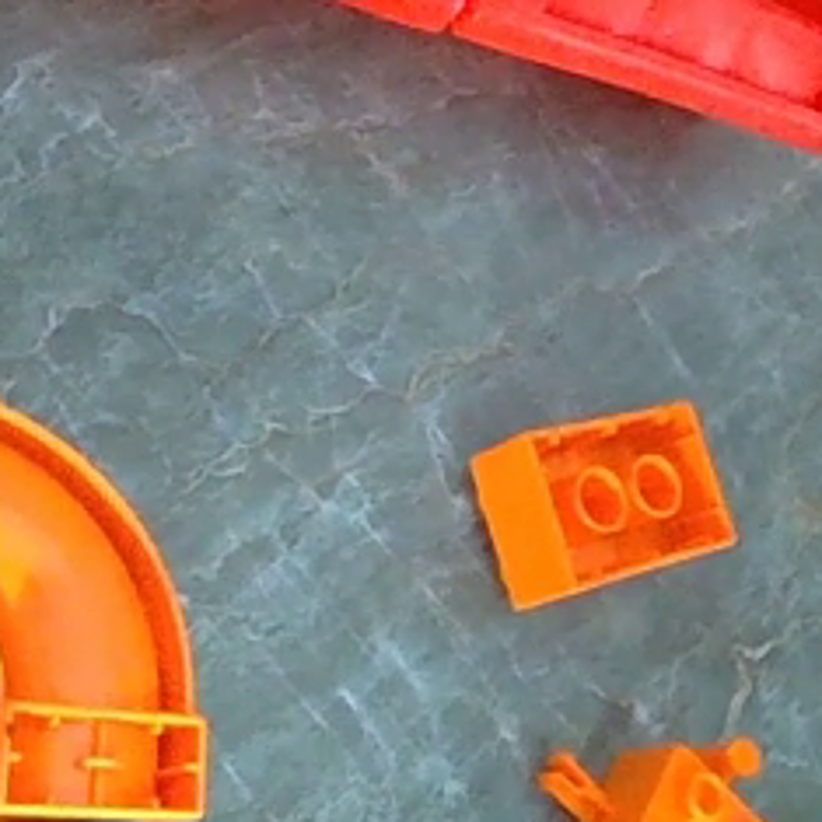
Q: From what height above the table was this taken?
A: 21.7 cm.
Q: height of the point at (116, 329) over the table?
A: 0.0 cm.
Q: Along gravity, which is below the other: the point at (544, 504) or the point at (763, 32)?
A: The point at (544, 504).
